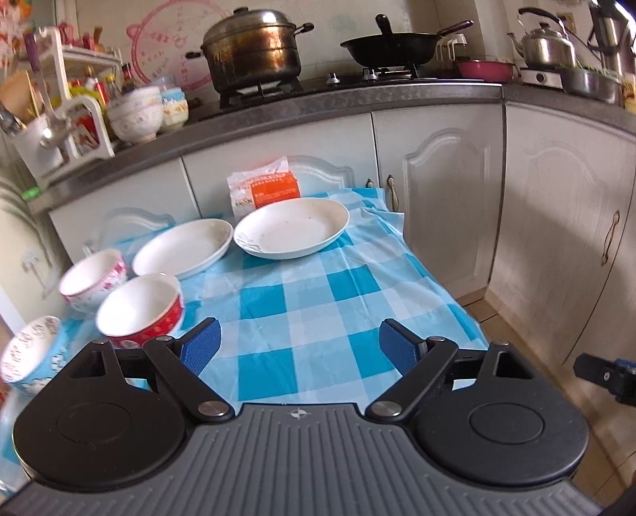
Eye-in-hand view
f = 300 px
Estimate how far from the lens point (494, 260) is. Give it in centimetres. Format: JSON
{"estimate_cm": 82.5}
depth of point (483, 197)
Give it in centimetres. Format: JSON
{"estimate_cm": 71.3}
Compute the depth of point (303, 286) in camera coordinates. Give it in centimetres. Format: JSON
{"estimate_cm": 36.8}
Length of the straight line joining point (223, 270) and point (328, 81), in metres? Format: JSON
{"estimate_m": 0.483}
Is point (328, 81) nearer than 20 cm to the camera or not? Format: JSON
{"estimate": false}
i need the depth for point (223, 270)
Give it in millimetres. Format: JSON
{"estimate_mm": 427}
